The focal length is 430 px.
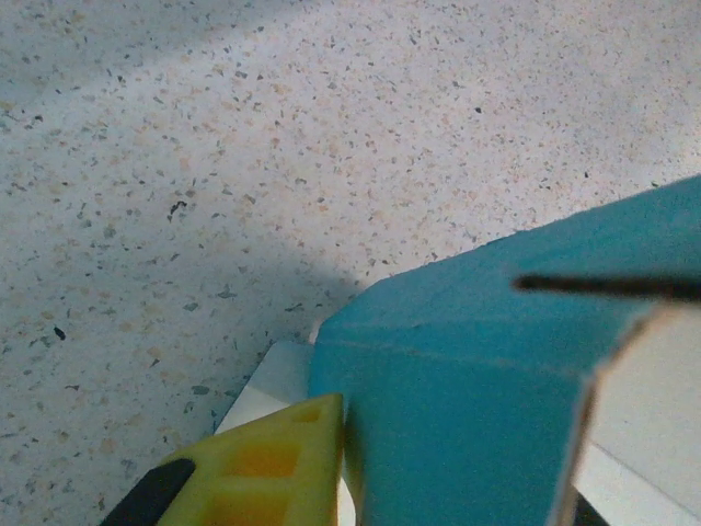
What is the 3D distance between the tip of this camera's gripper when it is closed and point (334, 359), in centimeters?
1.9

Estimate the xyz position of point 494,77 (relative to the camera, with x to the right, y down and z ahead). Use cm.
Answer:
(8.0, -10.3, 23.6)

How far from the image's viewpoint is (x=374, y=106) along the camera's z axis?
0.195m

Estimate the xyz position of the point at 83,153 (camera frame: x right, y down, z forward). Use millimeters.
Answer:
(-89, -36, 140)

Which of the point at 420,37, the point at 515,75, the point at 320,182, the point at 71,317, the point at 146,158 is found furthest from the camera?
the point at 515,75

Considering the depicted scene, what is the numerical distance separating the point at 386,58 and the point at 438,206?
8.0 cm

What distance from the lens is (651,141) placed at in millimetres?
277

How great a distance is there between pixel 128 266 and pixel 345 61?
5.23 inches

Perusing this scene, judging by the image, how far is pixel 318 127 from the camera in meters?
0.180

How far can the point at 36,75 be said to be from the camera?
0.143 m

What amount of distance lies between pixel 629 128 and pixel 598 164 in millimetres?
52

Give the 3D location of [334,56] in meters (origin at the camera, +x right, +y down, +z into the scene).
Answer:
(-0.007, -0.095, 0.196)

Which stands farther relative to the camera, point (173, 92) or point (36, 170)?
point (173, 92)

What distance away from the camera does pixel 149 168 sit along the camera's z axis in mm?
147

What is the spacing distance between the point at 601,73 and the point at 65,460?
1.137ft

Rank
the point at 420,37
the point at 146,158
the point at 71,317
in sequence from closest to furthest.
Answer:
the point at 71,317
the point at 146,158
the point at 420,37

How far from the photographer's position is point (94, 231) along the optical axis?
134 mm

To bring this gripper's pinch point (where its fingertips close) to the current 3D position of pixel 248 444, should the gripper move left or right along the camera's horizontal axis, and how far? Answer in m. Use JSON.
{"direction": "left", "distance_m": 0.018}

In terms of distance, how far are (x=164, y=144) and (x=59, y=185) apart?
36 millimetres

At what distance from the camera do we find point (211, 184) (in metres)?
0.154

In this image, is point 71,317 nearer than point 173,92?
Yes

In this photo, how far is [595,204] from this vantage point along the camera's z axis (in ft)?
0.766

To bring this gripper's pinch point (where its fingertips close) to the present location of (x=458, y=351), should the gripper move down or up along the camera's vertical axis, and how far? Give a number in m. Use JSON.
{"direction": "up", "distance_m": 0.024}

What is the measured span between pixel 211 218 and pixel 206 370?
0.052m

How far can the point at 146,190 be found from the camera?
144mm

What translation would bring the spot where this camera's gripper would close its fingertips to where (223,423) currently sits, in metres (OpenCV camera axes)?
(-0.040, 0.015, 0.037)

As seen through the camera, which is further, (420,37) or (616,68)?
(616,68)
